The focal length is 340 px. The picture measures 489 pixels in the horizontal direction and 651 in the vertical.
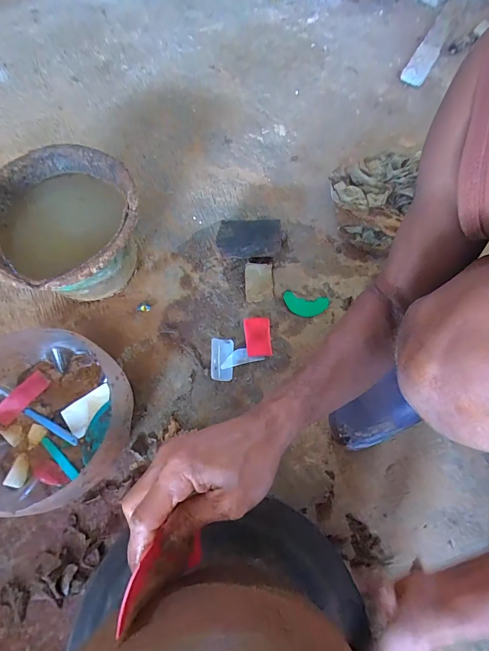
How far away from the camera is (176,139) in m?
0.787

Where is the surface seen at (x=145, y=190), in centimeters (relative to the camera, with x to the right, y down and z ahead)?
(-21.1, -28.9, 73.5)

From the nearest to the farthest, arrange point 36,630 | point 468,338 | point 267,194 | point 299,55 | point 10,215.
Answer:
point 468,338 → point 36,630 → point 10,215 → point 267,194 → point 299,55

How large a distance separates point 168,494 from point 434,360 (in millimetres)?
200

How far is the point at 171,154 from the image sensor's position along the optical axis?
769mm

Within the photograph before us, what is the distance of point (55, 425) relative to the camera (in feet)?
1.781

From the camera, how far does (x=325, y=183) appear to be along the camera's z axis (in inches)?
29.88

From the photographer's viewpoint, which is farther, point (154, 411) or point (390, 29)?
point (390, 29)

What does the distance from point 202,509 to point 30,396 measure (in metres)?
0.441

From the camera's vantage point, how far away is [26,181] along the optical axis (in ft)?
1.922

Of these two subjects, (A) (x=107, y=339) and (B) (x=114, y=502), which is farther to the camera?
(A) (x=107, y=339)

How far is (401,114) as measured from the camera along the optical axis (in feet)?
2.648

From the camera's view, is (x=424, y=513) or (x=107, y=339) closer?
(x=424, y=513)

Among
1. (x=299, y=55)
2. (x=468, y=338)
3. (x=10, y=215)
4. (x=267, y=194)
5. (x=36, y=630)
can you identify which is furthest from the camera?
(x=299, y=55)

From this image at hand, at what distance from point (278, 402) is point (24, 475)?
44.3cm

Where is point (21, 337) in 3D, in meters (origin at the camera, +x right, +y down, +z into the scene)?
(-0.338, 0.019, 0.521)

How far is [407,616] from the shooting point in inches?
14.21

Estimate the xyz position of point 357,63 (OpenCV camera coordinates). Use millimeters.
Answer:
(281, -651, 853)

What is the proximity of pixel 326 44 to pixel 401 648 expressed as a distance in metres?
1.199

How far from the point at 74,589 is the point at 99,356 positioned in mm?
327

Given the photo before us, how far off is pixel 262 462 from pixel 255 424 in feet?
0.101

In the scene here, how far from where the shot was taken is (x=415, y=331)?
0.225 m

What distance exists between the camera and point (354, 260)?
0.680m
